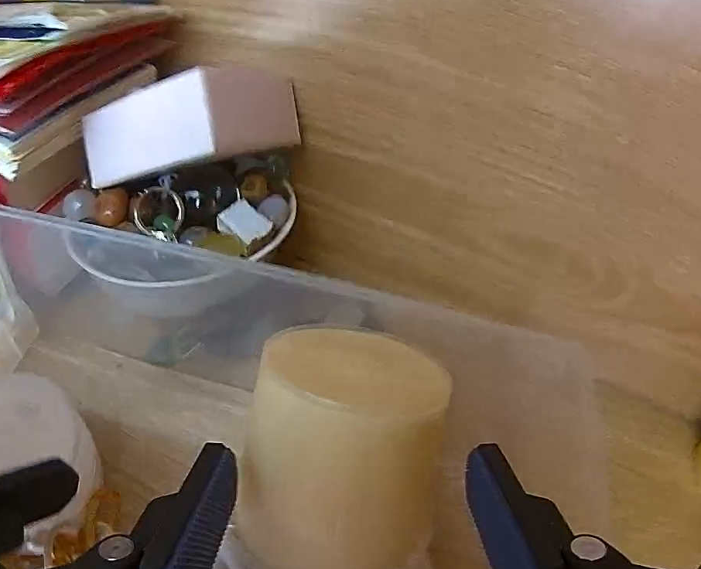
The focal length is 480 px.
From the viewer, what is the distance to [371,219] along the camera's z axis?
24.1cm

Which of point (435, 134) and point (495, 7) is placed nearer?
point (495, 7)

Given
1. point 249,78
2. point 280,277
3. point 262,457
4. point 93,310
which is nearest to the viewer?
point 262,457

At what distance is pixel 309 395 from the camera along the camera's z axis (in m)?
0.107

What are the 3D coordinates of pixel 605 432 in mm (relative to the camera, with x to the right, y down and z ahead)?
(135, 75, 218)

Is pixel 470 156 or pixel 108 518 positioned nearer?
pixel 108 518

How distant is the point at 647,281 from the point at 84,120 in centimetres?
26.9

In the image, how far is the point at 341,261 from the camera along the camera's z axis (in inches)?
10.25

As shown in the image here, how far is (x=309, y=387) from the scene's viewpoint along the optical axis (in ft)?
0.361

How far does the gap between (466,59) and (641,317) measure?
15.1cm

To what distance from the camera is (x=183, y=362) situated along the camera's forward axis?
203 mm

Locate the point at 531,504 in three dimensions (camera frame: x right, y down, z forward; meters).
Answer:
(0.036, 0.043, 0.082)

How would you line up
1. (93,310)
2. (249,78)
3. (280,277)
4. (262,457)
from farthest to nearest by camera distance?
(93,310)
(249,78)
(280,277)
(262,457)

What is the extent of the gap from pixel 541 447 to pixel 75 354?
20.9 cm

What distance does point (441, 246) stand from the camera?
0.235 meters

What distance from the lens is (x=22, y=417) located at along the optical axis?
138 millimetres

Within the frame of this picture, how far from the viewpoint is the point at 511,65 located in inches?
6.83

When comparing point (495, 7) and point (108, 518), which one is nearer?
point (108, 518)

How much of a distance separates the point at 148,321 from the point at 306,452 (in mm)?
123

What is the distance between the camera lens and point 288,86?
0.211 metres

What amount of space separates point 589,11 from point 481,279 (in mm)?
141

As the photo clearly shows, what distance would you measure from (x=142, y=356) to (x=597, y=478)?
19.2 cm

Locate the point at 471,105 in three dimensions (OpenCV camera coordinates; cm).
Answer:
(5.1, -7.7, 19.0)
